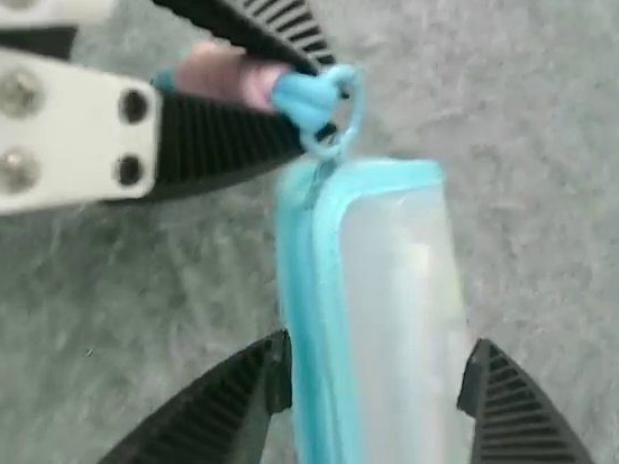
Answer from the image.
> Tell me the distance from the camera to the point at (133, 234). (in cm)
20.6
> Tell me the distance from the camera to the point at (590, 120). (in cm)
30.3
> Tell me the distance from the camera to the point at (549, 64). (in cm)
28.8
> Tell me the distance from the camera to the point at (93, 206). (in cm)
20.0
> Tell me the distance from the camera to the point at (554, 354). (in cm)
29.9
